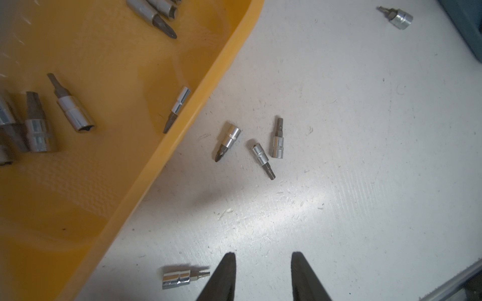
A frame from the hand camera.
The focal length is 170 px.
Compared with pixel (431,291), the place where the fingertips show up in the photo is higher.
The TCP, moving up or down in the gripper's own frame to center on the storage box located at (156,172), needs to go 4 cm up.
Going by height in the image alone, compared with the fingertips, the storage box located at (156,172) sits higher.
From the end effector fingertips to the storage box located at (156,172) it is 6 cm.
